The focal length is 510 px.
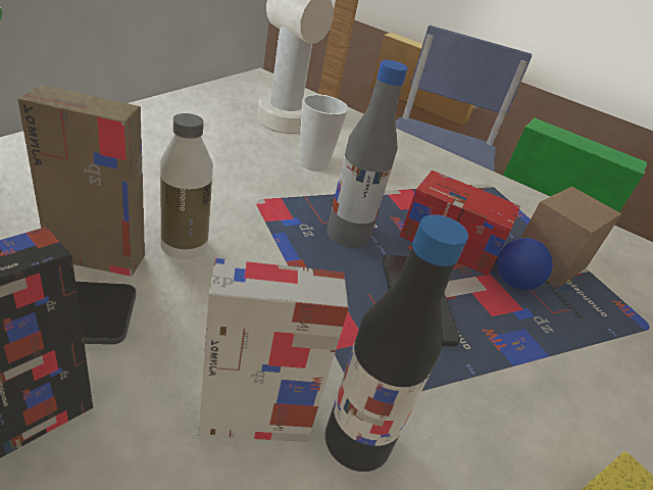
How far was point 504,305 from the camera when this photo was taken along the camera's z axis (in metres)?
0.633

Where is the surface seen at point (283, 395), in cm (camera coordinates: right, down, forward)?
(-3.4, 11.6, 39.4)

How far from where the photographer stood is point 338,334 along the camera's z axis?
355 mm

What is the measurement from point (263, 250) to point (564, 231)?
38.3 centimetres

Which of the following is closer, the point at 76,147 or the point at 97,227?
the point at 76,147

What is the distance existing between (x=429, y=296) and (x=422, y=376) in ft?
0.222

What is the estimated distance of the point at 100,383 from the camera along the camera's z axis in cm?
44.3

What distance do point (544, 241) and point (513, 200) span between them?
200 millimetres

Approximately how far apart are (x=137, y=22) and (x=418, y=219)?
0.547m

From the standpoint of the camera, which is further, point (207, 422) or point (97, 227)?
point (97, 227)

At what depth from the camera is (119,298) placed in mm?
513

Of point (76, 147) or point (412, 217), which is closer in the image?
point (76, 147)

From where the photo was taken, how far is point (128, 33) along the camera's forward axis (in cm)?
80.7

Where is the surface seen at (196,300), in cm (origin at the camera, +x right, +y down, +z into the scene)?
(-13.8, 5.9, 54.2)

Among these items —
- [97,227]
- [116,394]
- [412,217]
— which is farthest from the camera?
[412,217]

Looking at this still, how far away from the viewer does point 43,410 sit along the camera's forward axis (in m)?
0.383

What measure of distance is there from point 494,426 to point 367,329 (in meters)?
0.219

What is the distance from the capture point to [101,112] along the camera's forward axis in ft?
1.469

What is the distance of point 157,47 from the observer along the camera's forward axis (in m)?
0.868

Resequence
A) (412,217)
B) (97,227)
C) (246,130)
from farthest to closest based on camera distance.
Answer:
(246,130)
(412,217)
(97,227)

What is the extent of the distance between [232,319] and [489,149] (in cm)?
202.0

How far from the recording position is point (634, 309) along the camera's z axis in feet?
2.231

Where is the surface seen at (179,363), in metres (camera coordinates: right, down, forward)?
(-0.137, 0.111, 0.475)
